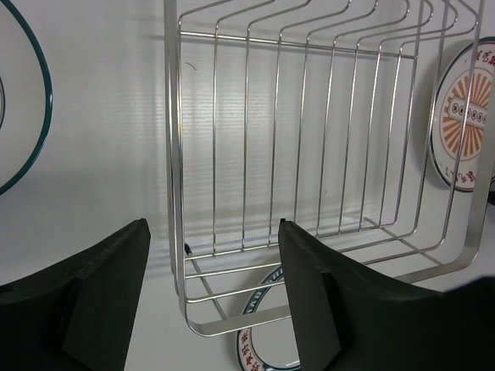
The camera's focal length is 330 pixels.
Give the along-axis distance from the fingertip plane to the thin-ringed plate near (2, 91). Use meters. 0.13
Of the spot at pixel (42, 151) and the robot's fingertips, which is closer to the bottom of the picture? the robot's fingertips
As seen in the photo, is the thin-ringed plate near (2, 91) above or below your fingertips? above
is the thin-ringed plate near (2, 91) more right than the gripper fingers nope
